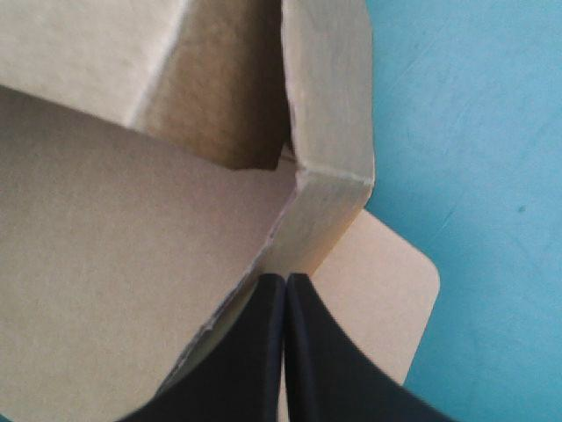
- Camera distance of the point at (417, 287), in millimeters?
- About 259 millimeters from the camera.
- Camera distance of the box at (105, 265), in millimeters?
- About 325 millimeters from the camera.
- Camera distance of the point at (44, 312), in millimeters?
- About 340 millimeters from the camera.
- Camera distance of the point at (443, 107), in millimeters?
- About 261 millimeters from the camera.
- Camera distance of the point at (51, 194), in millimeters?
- About 342 millimeters from the camera.
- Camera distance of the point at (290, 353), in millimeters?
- About 99 millimeters from the camera.
